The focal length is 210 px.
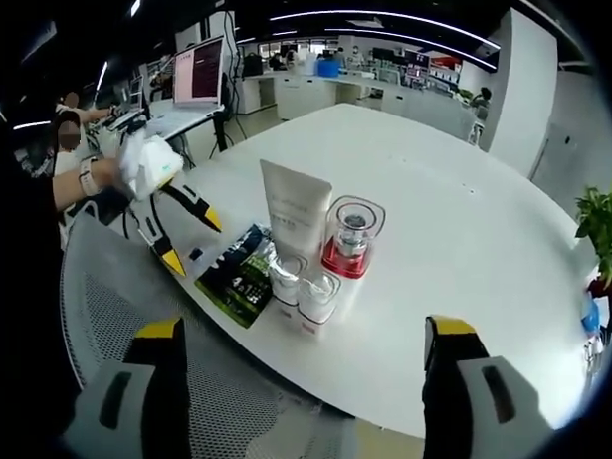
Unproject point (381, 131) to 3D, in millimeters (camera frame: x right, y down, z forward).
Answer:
(290, -374, 707)

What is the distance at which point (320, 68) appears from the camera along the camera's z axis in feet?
7.225

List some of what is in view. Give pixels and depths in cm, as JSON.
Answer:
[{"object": "open laptop", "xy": [198, 74], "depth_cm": 47.0}, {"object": "white tube", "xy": [296, 216], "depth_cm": 15.4}]

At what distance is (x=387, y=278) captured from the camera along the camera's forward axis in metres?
0.284

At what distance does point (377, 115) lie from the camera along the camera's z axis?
0.881m

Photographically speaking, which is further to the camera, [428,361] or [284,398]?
[284,398]

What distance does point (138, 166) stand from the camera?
0.164 metres

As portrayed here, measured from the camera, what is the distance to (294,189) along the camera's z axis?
14.3 centimetres

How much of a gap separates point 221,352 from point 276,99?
330.1 cm

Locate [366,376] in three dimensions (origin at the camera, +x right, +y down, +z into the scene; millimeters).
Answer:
(69, 169, 190)

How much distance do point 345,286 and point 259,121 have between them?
3.309 m

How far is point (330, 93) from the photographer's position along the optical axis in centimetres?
238.2

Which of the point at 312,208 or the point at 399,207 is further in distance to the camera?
the point at 399,207

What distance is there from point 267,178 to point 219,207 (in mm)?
283

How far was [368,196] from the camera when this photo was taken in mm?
417

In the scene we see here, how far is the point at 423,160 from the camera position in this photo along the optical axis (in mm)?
552

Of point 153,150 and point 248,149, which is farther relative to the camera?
point 248,149

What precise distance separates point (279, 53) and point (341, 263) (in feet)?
15.919
